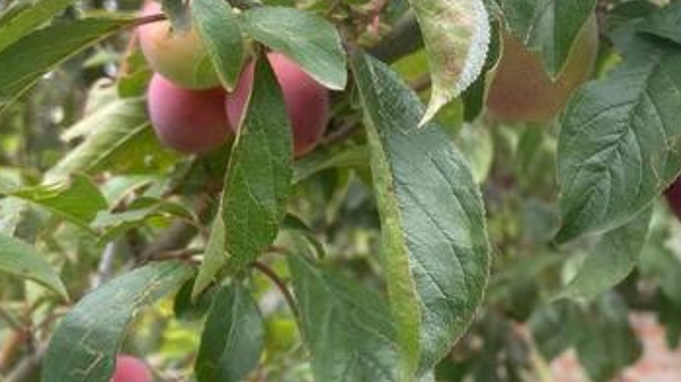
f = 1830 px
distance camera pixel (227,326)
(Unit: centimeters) 69.0 centimeters
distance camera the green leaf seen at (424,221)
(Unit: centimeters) 53.6 centimeters
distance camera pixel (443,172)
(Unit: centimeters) 55.2 centimeters
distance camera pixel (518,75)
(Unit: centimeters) 65.1 centimeters
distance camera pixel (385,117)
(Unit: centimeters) 56.4 centimeters
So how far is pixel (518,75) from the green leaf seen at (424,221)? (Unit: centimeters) 13.0 centimeters
